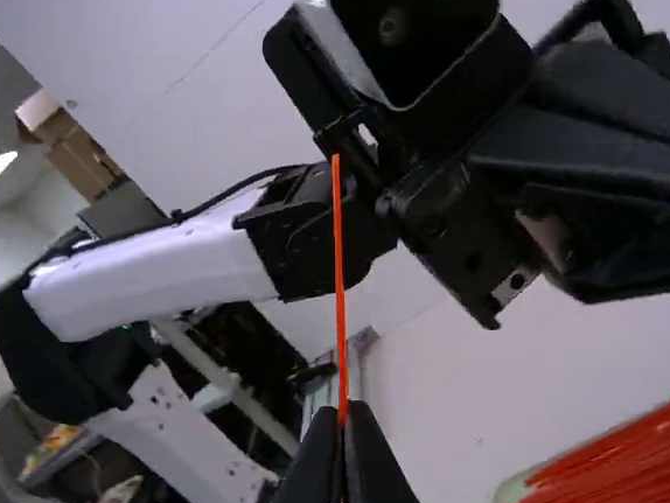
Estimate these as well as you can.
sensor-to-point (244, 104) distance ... 758 mm
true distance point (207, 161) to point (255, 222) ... 593 mm
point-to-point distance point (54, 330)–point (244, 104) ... 530 mm
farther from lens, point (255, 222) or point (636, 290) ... point (255, 222)
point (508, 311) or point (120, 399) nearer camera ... point (120, 399)
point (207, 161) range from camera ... 795 mm
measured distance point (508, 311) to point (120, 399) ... 587 mm
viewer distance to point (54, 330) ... 322 mm
